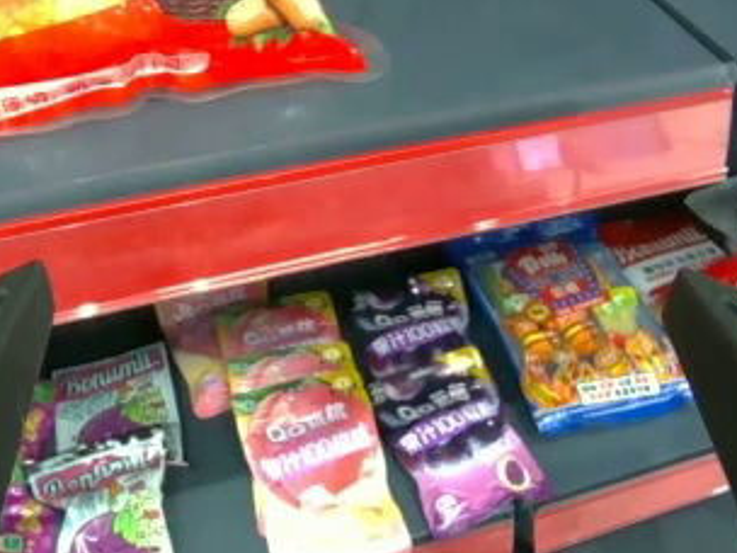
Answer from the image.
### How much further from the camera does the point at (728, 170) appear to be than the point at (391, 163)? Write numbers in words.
six centimetres

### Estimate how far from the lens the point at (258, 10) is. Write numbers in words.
thirty-two centimetres

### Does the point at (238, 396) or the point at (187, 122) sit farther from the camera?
the point at (238, 396)

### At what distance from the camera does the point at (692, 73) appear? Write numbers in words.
thirty-six centimetres

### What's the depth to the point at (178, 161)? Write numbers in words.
twenty-nine centimetres

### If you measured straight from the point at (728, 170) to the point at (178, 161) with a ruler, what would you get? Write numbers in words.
twenty-five centimetres

